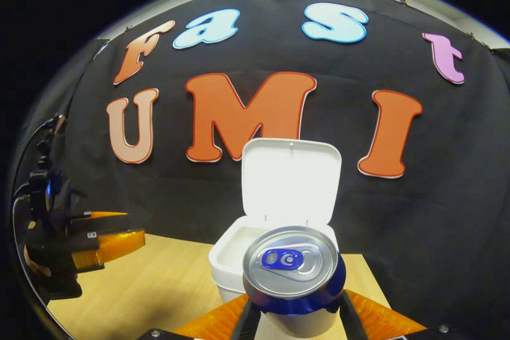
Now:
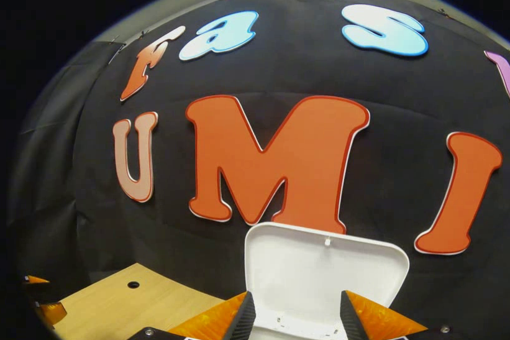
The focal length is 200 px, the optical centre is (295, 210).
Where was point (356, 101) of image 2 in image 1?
[308, 74]
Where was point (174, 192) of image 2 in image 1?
[170, 148]
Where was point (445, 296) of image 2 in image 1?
[396, 216]
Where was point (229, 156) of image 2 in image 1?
[221, 113]
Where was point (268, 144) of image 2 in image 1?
[249, 103]
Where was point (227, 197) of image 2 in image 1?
[218, 142]
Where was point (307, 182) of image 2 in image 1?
[276, 126]
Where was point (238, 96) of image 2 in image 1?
[227, 74]
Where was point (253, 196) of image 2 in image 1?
[239, 138]
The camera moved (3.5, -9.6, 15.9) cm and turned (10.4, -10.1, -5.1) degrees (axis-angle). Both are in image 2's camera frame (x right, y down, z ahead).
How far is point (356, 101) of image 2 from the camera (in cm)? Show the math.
In image 1: (308, 74)
Lens distortion: too large to triangulate
Depth ≈ 26.2 cm
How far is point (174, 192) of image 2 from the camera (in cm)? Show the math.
In image 1: (170, 148)
Lens distortion: too large to triangulate
Depth ≈ 41.1 cm
